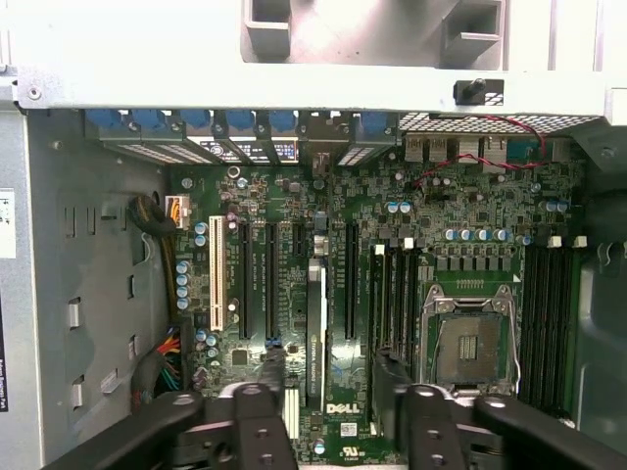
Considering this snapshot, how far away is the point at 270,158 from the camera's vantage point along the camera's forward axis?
10.19 inches

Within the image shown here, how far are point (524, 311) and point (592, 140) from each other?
13.8 centimetres

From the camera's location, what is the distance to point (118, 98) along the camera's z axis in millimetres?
141

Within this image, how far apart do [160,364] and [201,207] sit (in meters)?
0.116

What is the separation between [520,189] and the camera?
11.89 inches

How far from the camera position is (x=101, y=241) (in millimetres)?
203

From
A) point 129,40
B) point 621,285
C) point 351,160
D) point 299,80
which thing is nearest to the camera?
point 299,80

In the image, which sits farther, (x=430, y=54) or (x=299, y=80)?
(x=430, y=54)

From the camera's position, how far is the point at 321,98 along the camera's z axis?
0.144m

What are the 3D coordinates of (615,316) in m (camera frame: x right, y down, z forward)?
(0.222, 0.057, 0.279)

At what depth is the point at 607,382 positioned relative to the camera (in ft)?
0.932

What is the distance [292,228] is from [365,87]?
16.2 cm

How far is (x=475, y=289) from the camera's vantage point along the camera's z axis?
12.07 inches

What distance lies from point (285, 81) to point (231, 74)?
0.020 metres

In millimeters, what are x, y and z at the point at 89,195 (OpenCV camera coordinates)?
(-111, -22, 191)

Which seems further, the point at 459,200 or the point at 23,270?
the point at 459,200

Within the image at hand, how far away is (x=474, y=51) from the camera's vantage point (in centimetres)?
28.7
